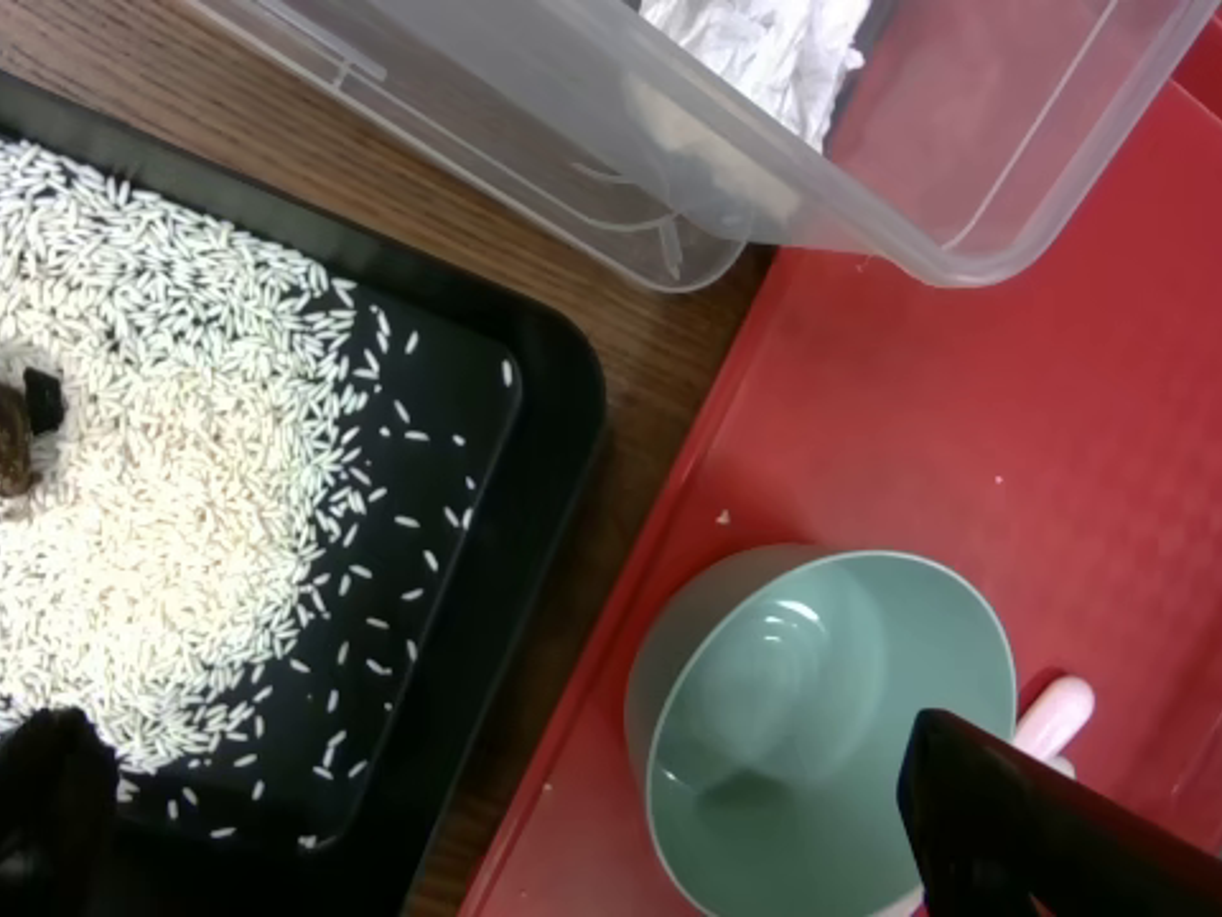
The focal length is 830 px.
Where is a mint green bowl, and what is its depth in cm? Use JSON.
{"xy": [826, 727], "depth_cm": 28.4}
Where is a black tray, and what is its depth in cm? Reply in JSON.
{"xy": [546, 383], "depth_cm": 23.2}
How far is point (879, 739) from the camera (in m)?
0.283
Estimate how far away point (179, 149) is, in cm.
19.4
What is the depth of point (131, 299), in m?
0.205
